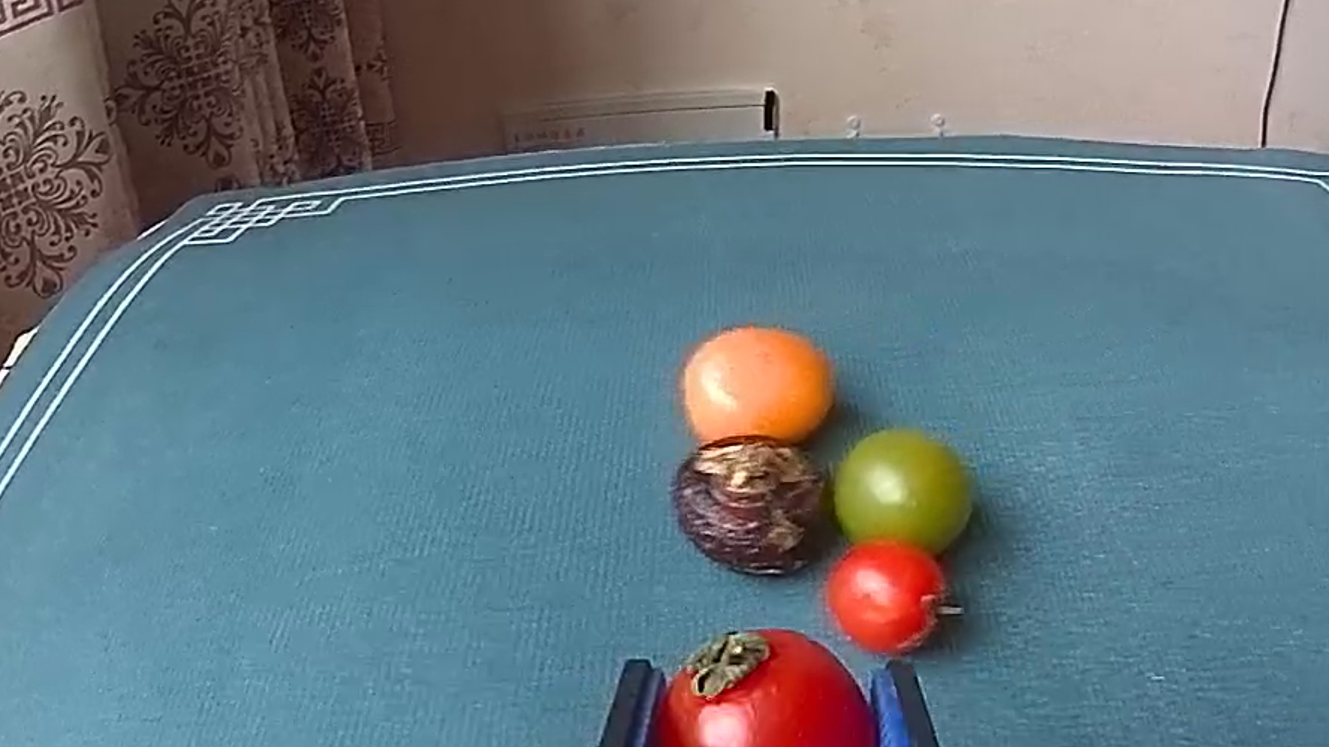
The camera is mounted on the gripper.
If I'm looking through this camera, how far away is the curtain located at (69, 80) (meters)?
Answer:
0.405 meters
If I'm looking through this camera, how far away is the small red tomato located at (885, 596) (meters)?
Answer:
0.206 meters
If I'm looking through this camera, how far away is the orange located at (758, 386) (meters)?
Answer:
0.251 meters
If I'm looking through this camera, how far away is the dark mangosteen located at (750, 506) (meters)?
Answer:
0.227 meters
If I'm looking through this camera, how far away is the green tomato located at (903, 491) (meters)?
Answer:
0.222 meters
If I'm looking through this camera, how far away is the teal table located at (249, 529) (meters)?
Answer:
0.237 meters
